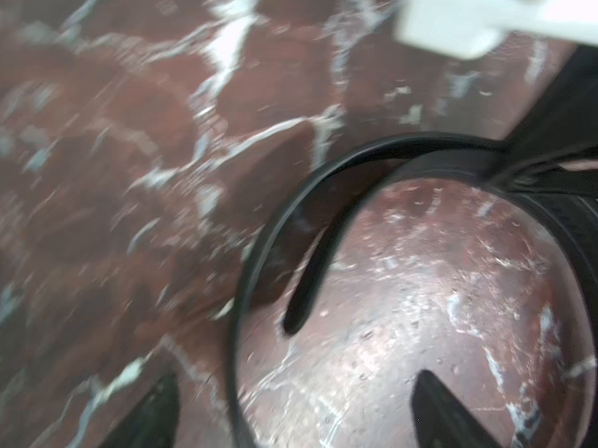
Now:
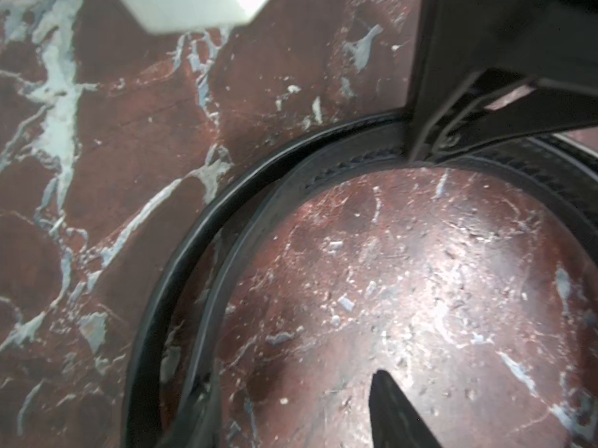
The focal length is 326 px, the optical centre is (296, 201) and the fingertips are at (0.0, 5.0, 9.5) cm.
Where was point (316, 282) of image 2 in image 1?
[373, 238]
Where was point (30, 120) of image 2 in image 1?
[209, 26]
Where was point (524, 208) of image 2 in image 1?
[536, 253]
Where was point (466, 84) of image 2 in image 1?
[578, 147]
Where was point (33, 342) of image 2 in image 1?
[160, 189]
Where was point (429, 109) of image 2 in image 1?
[531, 152]
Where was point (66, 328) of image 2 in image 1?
[186, 190]
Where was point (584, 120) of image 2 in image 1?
out of view
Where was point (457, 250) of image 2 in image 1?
[479, 261]
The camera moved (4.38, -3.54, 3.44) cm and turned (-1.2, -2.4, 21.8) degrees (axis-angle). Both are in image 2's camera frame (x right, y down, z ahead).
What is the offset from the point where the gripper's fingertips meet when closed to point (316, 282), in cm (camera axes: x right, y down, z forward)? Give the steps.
In image 1: (373, 238)
Lens distortion: small
With the camera's turn undone = (373, 238) rotated by (1.2, 2.4, -21.8) degrees = (394, 198)
Disparity in y = 198 - 282 = -84 px
Pixels from centre = 198 - 201 = -3 px
Depth = (focal length * move down - pixels from centre * move ahead) / disparity = (326 * (-3.54) - (-3) * 3.44) / (-84) = (-1154.04 - (-10.32)) / (-84) = -1143.72 / (-84) = 13.6 cm
Right of the camera: about 0.8 cm
Down from the camera: about 3.2 cm
From the fingertips = (right, down, depth) - fingertips = (0.8, 3.2, 13.6) - (0.0, 5.0, 9.5) = (0.8, -1.8, 4.1) cm
If I closed now, would that point be between the fingertips? no
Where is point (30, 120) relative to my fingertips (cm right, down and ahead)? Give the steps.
In image 1: (209, 26)
Lens distortion: small
With the camera's turn undone = (209, 26) rotated by (1.2, 2.4, -21.8) degrees = (163, 62)
Disparity in x = 163 - 30 = 133 px
Pixels from centre = 163 - 296 = -133 px
Depth = (focal length * move right - pixels from centre * move ahead) / disparity = (326 * 4.38 - (-133) * 3.44) / 133 = (1427.88 - (-457.52)) / 133 = 1885.4 / 133 = 14.2 cm
Right of the camera: about -11.6 cm
Down from the camera: about -3.3 cm
From the fingertips = (right, down, depth) - fingertips = (-11.6, -3.3, 14.2) - (0.0, 5.0, 9.5) = (-11.6, -8.3, 4.7) cm
If I closed now, would that point be between the fingertips? no
